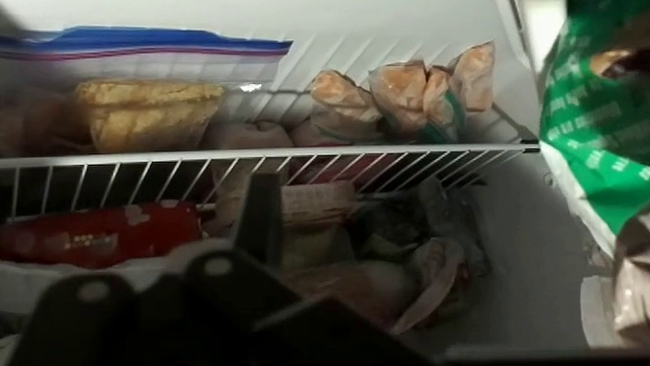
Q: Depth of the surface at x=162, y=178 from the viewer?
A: 27.3 inches
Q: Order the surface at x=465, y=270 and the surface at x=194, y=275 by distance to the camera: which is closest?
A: The surface at x=194, y=275
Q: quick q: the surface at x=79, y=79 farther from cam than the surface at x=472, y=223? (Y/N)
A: N
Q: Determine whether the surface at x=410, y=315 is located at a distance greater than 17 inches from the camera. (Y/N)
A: Y
